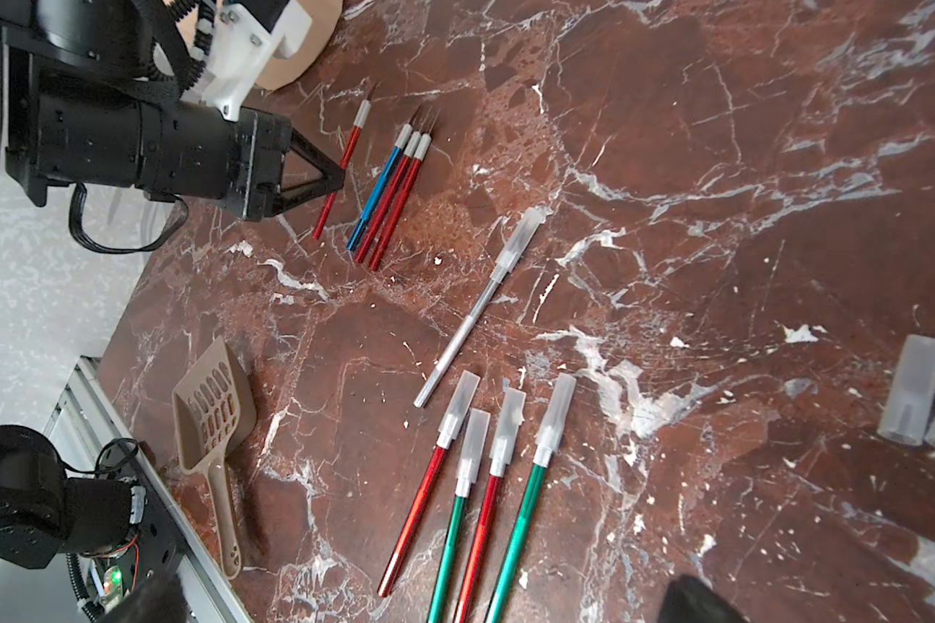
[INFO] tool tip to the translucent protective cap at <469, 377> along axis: 0.199 m
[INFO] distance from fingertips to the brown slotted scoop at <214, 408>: 0.424 m
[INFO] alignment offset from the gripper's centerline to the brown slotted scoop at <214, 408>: 0.198 m left, then 0.196 m down
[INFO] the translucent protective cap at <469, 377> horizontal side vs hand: right
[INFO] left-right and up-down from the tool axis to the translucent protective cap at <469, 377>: 0.031 m right, then 0.084 m down
